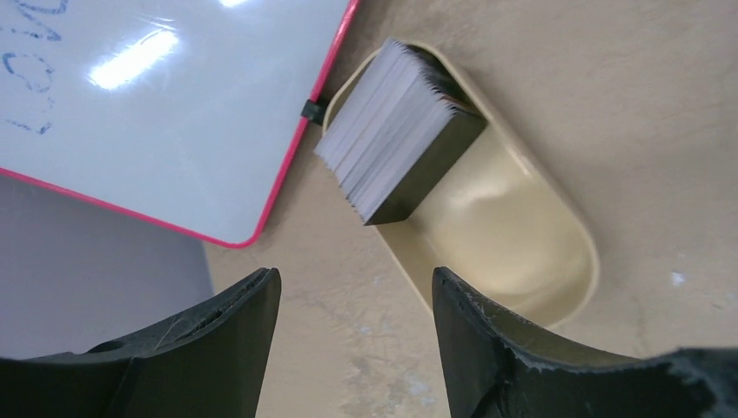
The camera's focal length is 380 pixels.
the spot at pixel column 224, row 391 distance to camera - 8.9 centimetres
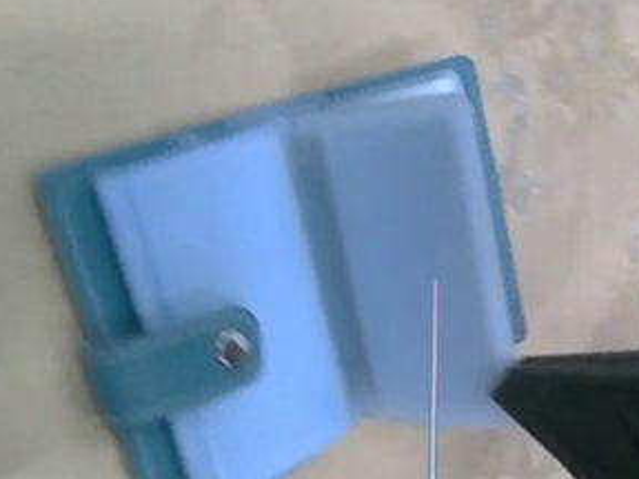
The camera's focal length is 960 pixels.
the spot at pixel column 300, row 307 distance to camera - 28.4 centimetres
